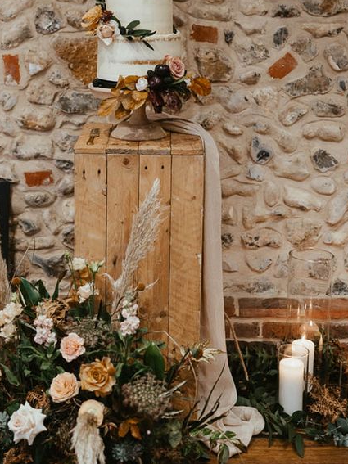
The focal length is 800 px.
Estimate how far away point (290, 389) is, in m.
2.904
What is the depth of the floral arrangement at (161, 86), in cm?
259.2
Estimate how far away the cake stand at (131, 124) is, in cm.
271.3
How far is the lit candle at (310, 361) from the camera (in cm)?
299.0
